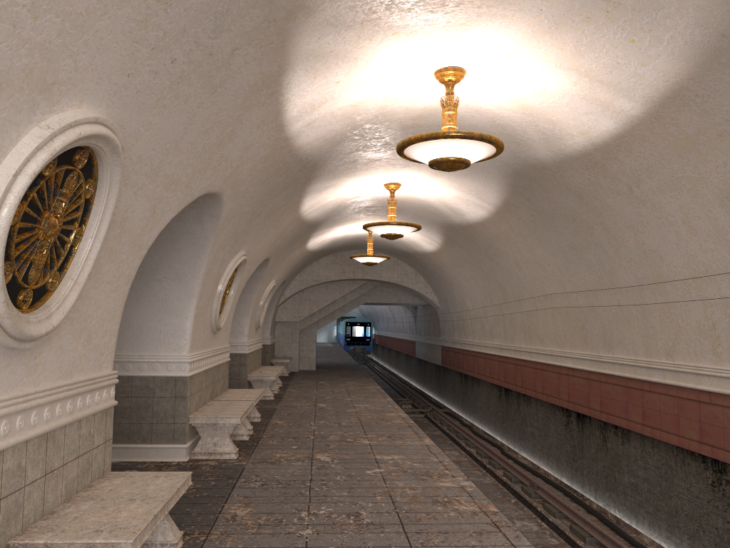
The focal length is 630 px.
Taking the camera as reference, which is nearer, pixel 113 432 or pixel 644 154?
pixel 644 154

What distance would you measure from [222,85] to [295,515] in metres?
3.48

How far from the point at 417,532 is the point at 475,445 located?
361 inches

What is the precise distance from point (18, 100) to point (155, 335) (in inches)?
204

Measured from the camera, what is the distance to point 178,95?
12.8 feet

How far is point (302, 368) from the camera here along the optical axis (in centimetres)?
2233

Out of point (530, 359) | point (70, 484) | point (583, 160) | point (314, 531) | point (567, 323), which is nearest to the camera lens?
point (70, 484)

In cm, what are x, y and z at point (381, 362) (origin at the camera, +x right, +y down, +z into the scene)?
(109, 602, 4291)

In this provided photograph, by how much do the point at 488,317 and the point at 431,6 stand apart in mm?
10985

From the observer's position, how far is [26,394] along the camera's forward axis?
3.29 metres

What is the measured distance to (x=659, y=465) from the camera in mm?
7705

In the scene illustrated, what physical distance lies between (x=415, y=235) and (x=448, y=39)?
10.3 m

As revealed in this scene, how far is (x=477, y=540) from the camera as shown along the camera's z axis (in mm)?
4754

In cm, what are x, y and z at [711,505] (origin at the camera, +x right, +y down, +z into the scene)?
(365, 244, 667)

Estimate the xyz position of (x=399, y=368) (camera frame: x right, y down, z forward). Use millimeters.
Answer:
(1799, 4915, 32898)

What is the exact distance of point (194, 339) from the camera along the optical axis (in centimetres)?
771

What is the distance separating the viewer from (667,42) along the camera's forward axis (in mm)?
4664

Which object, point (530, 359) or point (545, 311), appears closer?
point (545, 311)

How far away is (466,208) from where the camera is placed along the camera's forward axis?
11235 mm

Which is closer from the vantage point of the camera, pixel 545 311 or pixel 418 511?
pixel 418 511

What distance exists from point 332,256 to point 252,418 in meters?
10.3

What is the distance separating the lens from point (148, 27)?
10.1ft

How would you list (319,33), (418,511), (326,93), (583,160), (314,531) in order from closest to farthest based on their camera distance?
(319,33), (314,531), (418,511), (326,93), (583,160)
